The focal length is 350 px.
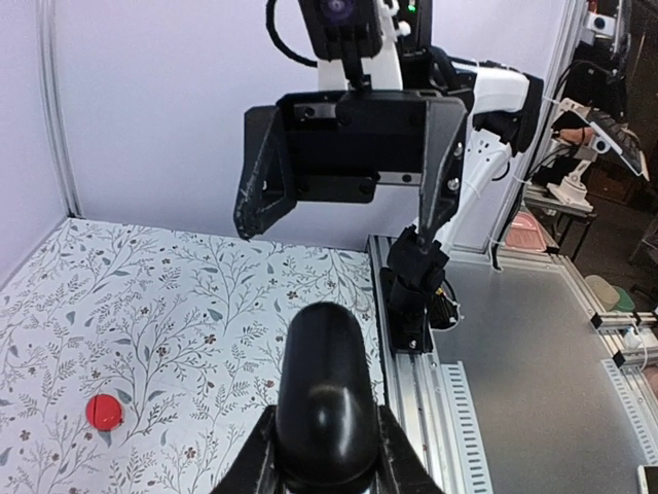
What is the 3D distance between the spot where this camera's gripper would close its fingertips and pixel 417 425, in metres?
0.390

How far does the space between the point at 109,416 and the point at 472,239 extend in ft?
2.526

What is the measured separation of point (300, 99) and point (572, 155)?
70.7 cm

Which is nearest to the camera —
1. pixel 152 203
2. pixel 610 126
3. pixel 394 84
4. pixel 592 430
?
pixel 394 84

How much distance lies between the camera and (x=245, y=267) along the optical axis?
2.066 feet

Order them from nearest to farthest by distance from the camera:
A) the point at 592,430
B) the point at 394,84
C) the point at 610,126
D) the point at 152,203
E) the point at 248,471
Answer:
1. the point at 248,471
2. the point at 394,84
3. the point at 592,430
4. the point at 610,126
5. the point at 152,203

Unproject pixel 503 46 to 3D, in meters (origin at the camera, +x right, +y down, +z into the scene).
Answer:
(0.325, -0.357, 0.518)

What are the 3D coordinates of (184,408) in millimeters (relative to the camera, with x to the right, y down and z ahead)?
(-180, 212, 390)

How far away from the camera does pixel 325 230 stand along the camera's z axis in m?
0.757

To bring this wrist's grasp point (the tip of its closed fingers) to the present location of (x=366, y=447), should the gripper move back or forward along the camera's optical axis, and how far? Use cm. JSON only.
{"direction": "back", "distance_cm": 2.7}

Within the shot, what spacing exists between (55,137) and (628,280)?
3.540 metres

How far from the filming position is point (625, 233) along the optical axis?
2.901m

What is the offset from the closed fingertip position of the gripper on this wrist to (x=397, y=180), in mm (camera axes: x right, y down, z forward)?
(44, -90, 117)

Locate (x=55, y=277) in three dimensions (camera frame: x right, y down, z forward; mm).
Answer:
(-509, 66, 523)

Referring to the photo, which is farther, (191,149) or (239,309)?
(191,149)

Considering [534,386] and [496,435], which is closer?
[496,435]

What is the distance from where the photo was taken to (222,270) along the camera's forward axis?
0.615 m

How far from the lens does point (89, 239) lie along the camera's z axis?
0.627 meters

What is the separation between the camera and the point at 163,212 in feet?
2.425

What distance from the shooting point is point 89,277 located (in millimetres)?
540

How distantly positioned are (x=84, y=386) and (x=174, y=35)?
0.597 meters

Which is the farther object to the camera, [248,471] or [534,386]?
[534,386]

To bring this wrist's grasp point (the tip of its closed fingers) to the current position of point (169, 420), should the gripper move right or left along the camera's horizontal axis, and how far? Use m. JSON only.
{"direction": "left", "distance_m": 0.196}

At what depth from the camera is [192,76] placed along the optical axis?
0.572m

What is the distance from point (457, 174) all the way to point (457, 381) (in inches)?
16.13

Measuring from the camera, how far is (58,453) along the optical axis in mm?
288

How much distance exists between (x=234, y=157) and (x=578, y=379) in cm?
77.5
